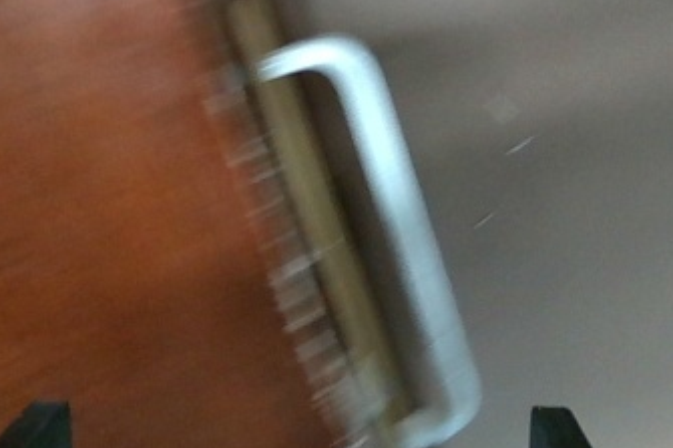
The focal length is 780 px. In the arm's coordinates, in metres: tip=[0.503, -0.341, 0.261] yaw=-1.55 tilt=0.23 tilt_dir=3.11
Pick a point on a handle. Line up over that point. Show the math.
Handle: at (338, 59)
Going straight down, the gripper lands at: (319, 257)
Gap right in the picture ≈ 0.006 m
Gap up in the picture ≈ 0.049 m
Picture right, in the arm's axes = (cos(yaw), sin(yaw)) = (cos(-1.55), sin(-1.55)) = (0.021, -1.000)
Picture up, in the arm's axes = (-sin(yaw), cos(yaw)) = (1.000, 0.021)
Move = gap right * picture right + gap up * picture up = 0.006 * (0.021, -1.000) + 0.049 * (1.000, 0.021) = (0.049, -0.005) m
New position = tip + move = (0.503, -0.341) + (0.049, -0.005) = (0.552, -0.346) m
Length of the move = sqrt(0.049^2 + (-0.005)^2) = 0.049 m
Lined up already (within 0.02 m)? 0.049 >= 0.02, so no
